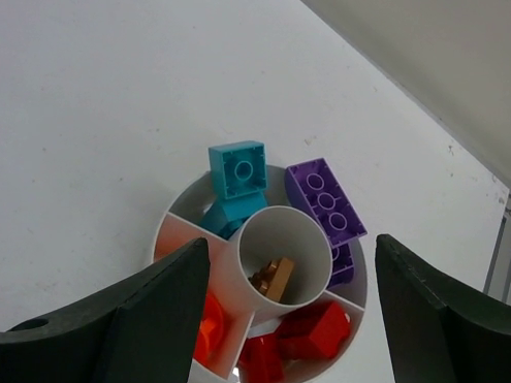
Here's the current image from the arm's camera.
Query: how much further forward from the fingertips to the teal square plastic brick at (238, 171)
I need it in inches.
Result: 4.1
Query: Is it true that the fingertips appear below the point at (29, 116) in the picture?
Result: yes
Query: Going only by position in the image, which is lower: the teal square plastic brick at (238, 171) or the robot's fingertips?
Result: the robot's fingertips
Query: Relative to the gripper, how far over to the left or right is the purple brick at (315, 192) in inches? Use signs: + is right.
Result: +0.5
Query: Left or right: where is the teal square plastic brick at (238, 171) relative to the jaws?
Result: left
